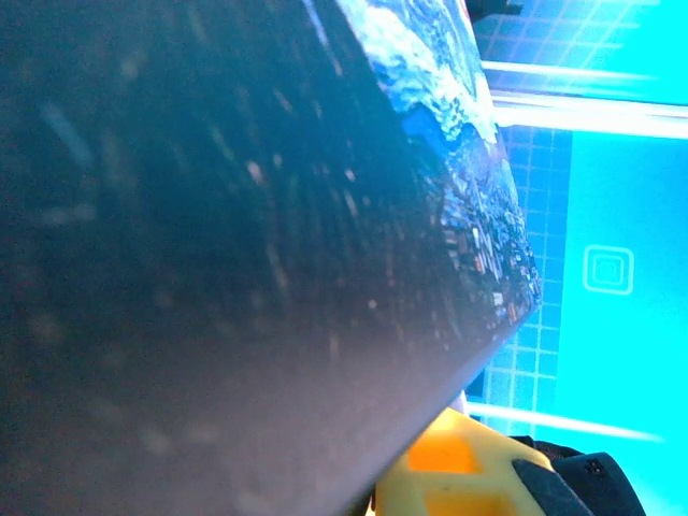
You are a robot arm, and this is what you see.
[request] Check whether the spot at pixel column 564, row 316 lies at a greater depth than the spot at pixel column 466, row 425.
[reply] Yes.
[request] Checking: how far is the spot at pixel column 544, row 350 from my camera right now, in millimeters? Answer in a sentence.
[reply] That's 652 mm.
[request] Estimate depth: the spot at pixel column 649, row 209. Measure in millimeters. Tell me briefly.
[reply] 674 mm or so.
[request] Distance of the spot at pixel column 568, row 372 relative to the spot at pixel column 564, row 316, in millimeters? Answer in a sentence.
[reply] It's about 86 mm.
